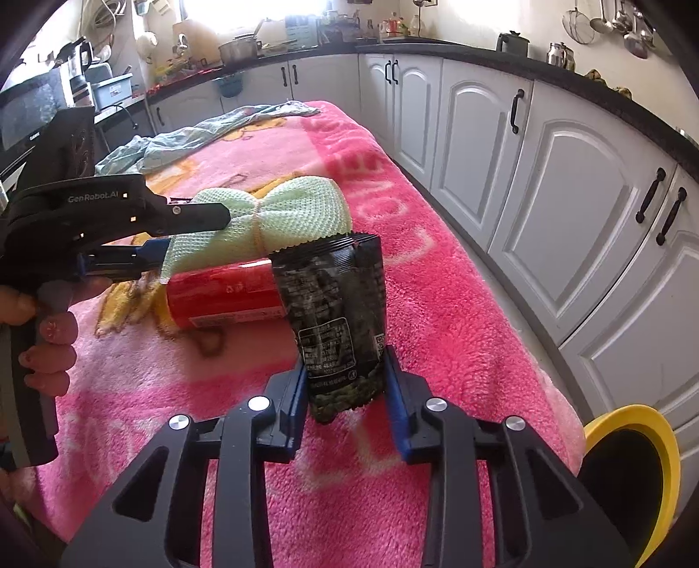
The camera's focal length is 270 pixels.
| farther target (the black snack bag at (333, 315), the pink blanket at (437, 306)) | pink blanket |
| camera-nearest of the spot at (346, 465) and the spot at (248, 190) | spot at (346, 465) |
| which nearer the spot at (323, 262) or the spot at (532, 257) | spot at (323, 262) |
| depth to the spot at (470, 135) (centimeters) | 68.3 |
| the spot at (445, 137) range from camera (centimeters) | 81.6 |
| the spot at (238, 163) depth estimate (centimeters) | 30.1 |
| distance the spot at (323, 262) to the spot at (346, 465) (centimeters) | 8.7 |
